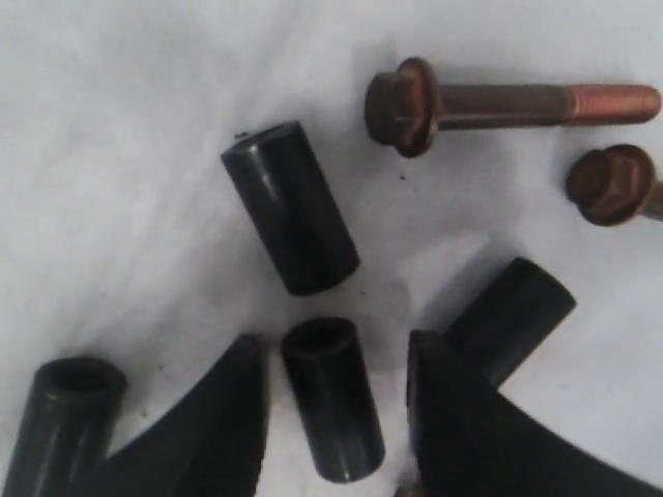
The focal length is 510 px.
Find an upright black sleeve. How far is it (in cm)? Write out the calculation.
Pixel: (333, 399)
Edges: (298, 408), (370, 391)
Apparent span = sqrt((370 - 298)**2 + (408 - 391)**2) = 74 px
Real span ~ 1.8 cm
Depth = focal length * real span / apparent span = 510 * 1.8 / 74 = 12.4 cm
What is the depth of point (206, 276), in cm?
12.0
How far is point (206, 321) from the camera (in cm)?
12.2
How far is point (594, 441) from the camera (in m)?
0.165
